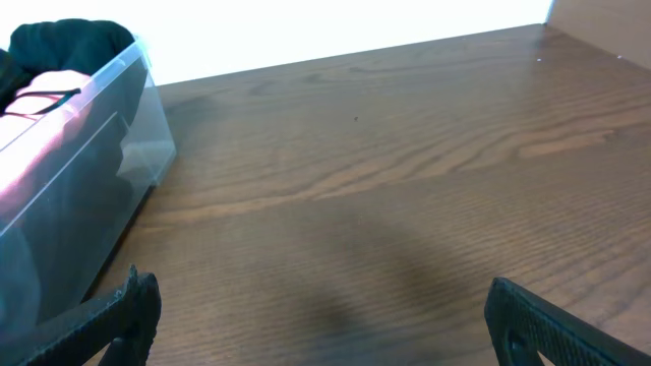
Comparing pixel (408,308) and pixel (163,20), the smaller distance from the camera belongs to pixel (408,308).
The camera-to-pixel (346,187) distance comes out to thirteen inches.
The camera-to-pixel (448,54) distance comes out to twenty-two inches.
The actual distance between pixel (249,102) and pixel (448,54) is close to thirteen inches.
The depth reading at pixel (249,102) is twenty inches.
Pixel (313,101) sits nineteen inches from the camera.
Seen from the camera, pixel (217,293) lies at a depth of ten inches.
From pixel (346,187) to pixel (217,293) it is six inches.
